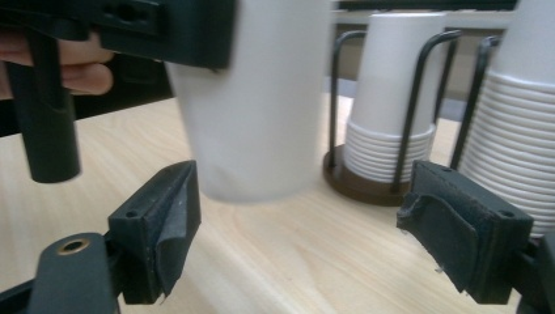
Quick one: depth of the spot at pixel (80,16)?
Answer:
69 mm
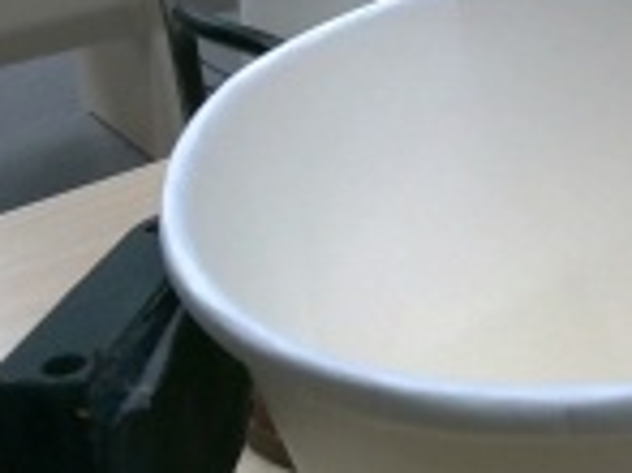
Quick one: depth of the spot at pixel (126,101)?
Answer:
2045 mm
